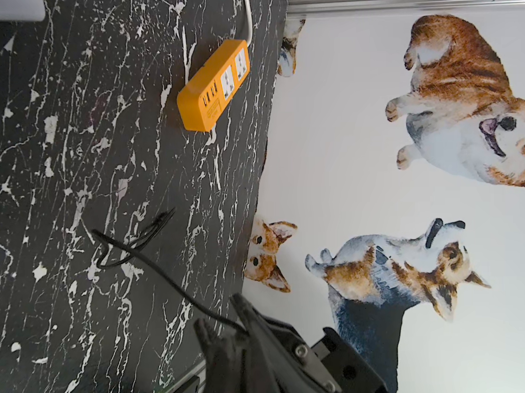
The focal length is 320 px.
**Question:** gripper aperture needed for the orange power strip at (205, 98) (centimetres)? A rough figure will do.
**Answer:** About 6 cm, judging by the image.

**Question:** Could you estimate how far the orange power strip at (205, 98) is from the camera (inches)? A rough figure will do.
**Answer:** Its depth is about 15 in.

